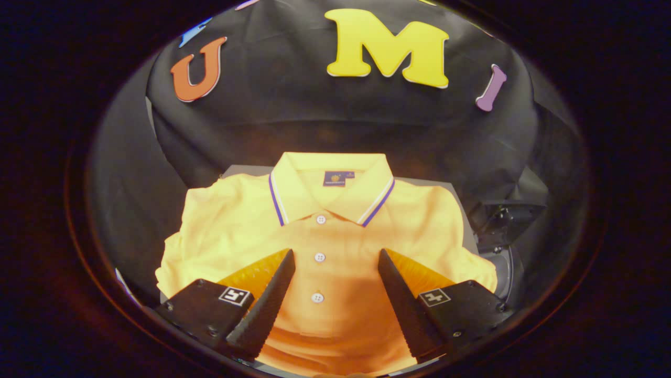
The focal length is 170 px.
(1) Can you tell how far the surface at column 266, row 264 is from the camera? Roughly is fine.
Solution: 11 cm
(2) Say how far the surface at column 315, row 87 is from the surface at column 266, row 264. Roughly is fine.
Solution: 55 cm
(3) Report the depth value at the surface at column 356, row 84. Roughly is fine.
Solution: 42 cm
(4) Depth of the surface at column 282, row 136 from the viewer? Roughly is fine.
Solution: 58 cm
(5) Give me the depth of the surface at column 256, row 147. Roughly is fine.
Solution: 62 cm
(6) Please tell me the depth of the surface at column 315, row 87 as seen from the camera. Roughly is fine.
Solution: 43 cm
(7) Checking: how far is the surface at column 378, row 123 from my camera right now? Roughly is fine.
Solution: 53 cm
